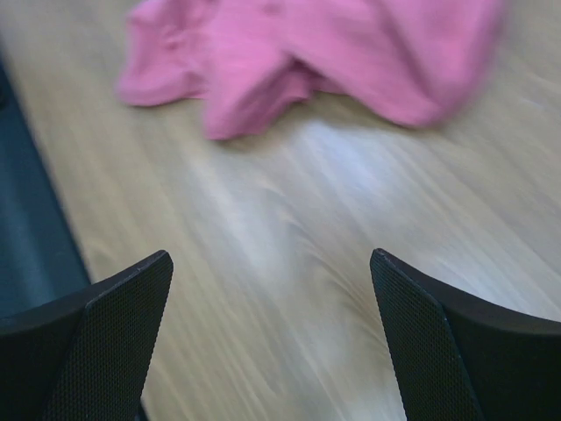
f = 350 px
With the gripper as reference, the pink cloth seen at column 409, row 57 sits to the right.
